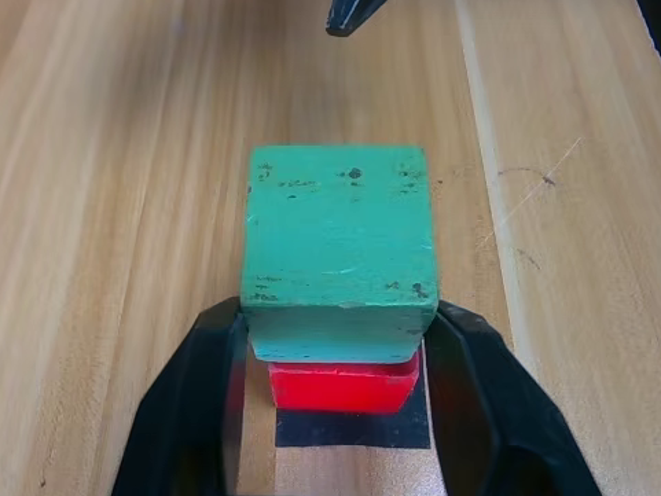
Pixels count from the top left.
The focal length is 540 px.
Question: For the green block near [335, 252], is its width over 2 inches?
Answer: no

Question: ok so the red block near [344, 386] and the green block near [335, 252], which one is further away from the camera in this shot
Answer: the red block

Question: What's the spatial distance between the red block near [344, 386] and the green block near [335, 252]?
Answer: approx. 55 millimetres

